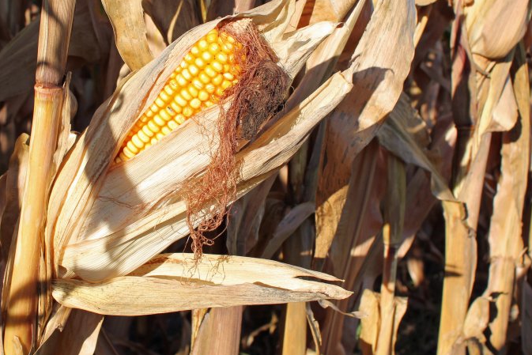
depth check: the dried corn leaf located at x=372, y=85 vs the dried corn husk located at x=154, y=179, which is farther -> dried corn leaf
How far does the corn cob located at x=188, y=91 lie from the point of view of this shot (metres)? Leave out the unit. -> 0.602
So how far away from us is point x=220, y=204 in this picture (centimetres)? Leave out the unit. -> 62.8
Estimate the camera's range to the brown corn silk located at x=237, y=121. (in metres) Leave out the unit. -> 0.601
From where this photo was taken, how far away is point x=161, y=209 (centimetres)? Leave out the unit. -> 63.2
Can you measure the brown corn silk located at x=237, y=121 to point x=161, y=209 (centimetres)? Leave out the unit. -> 8.3
